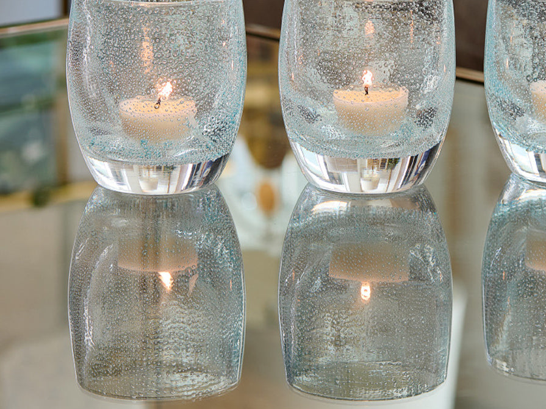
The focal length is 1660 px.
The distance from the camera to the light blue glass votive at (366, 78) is 73.5 centimeters.
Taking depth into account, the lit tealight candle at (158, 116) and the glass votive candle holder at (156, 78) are 1.7 centimeters apart.
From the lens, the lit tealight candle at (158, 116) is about 72.9 centimeters away.
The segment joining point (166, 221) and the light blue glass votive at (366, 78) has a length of 11.0 centimeters.
